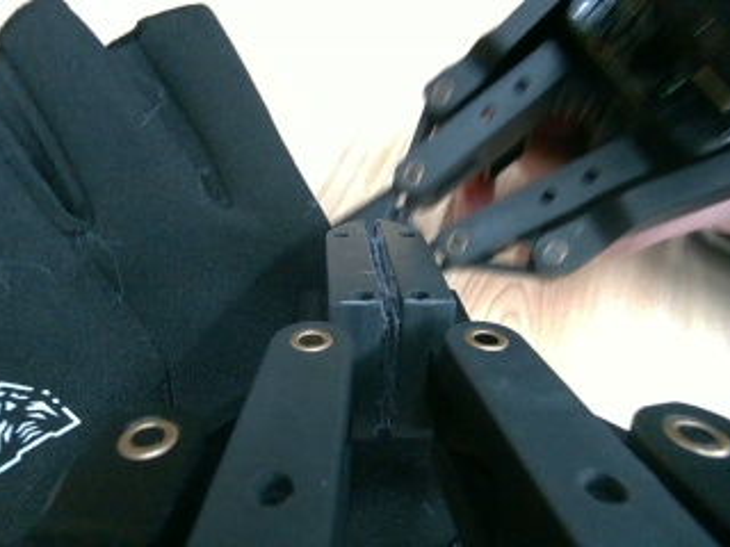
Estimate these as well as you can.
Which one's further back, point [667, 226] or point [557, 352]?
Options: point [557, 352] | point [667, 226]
point [557, 352]
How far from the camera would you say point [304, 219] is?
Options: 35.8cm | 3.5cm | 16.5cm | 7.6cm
16.5cm
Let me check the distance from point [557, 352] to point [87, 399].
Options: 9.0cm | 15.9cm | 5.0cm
15.9cm
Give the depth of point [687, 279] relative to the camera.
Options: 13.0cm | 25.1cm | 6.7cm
25.1cm
